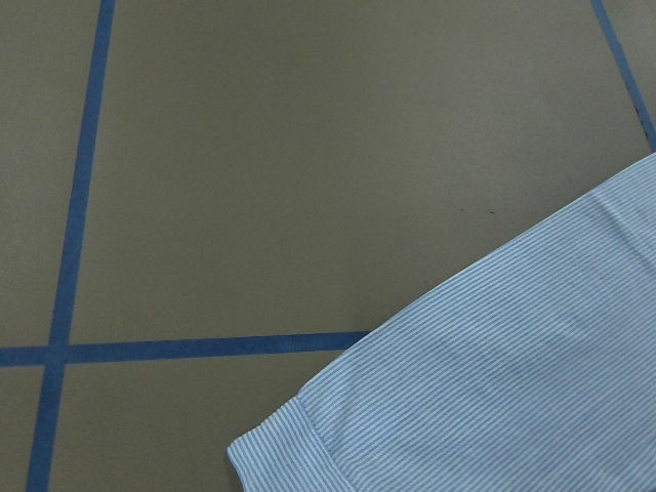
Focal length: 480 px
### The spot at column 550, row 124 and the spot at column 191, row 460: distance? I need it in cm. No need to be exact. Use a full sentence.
As the crow flies, the spot at column 550, row 124 to the spot at column 191, row 460 is 32 cm.

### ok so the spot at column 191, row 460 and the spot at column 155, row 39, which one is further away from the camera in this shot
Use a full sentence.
Between the spot at column 155, row 39 and the spot at column 191, row 460, the one that lies farther from the camera is the spot at column 155, row 39.

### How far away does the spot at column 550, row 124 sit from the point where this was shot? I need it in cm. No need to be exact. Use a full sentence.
The spot at column 550, row 124 has a depth from the camera of 35 cm.

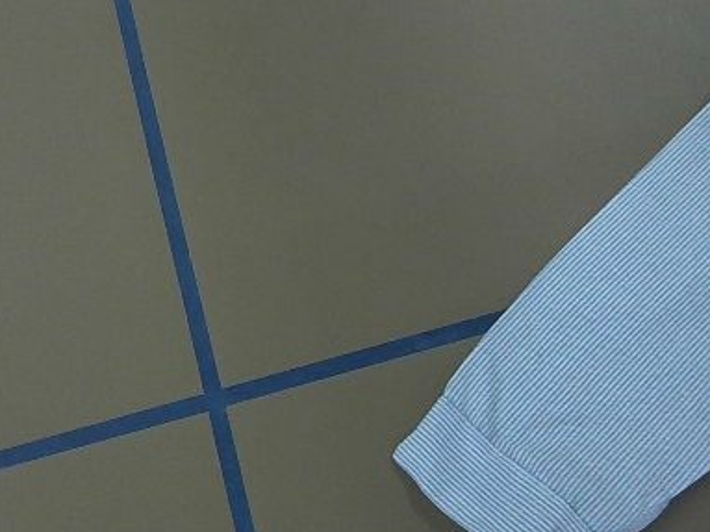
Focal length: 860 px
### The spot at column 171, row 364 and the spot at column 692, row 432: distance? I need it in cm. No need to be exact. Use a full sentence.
As the crow flies, the spot at column 171, row 364 to the spot at column 692, row 432 is 28 cm.

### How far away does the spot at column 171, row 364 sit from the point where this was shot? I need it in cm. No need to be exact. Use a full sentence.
The spot at column 171, row 364 has a depth from the camera of 48 cm.

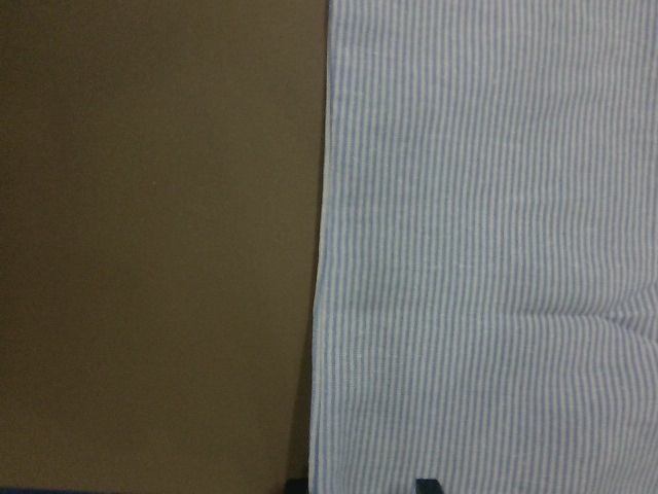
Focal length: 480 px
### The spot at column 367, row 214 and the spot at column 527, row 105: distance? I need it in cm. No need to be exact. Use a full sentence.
As the crow flies, the spot at column 367, row 214 to the spot at column 527, row 105 is 7 cm.

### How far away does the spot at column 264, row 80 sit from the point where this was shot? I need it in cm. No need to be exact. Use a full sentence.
The spot at column 264, row 80 has a depth from the camera of 15 cm.

